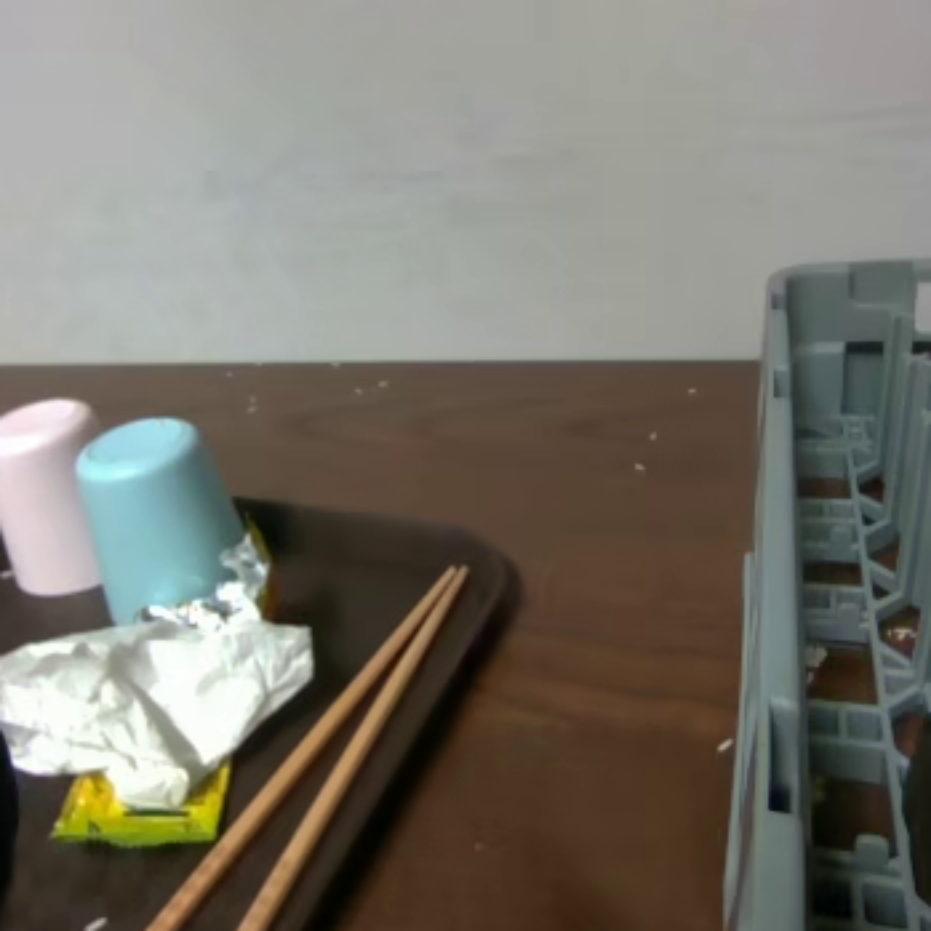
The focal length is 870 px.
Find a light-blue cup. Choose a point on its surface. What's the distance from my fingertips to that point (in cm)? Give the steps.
Where the fingertips would meet: at (465, 794), depth ~ 9.5 cm
Light-blue cup: at (158, 502), depth ~ 37.7 cm
Forward = object depth - fingertip depth = 37.7 - 9.5 = 28.2 cm
Right of the fingertips ~ -13.4 cm
Down from the fingertips ~ -2.3 cm
Distance = sqrt(forward**2 + right**2 + down**2) = sqrt(28.2**2 + (-13.4)**2 + (-2.3)**2) = 31.3 cm
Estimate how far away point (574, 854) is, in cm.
27.8
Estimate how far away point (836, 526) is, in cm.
38.8
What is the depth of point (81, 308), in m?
0.731
